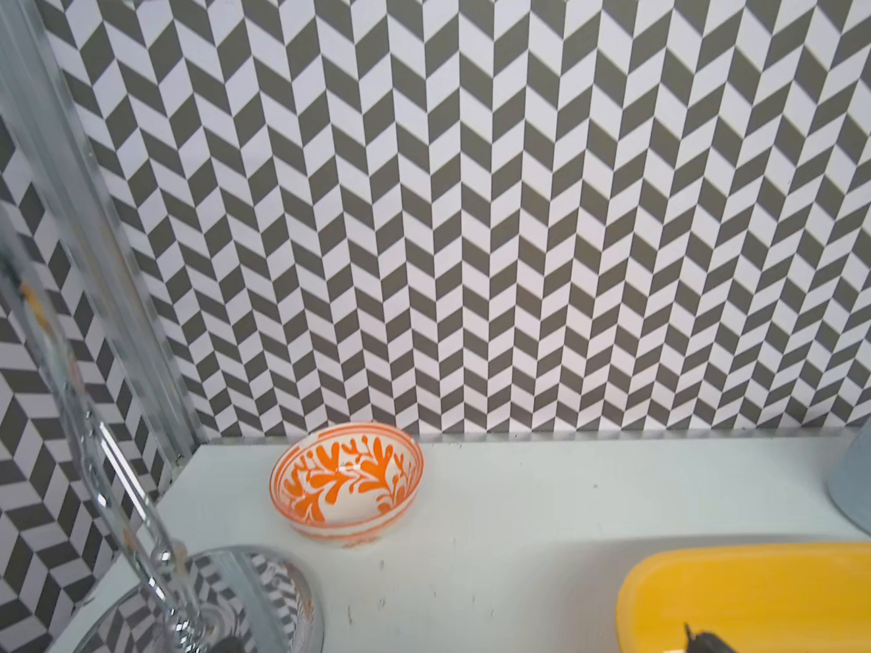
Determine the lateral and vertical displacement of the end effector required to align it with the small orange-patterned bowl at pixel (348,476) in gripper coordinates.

7.3 centimetres left, 15.3 centimetres down

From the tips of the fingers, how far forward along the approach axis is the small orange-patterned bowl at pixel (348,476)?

~25.0 centimetres

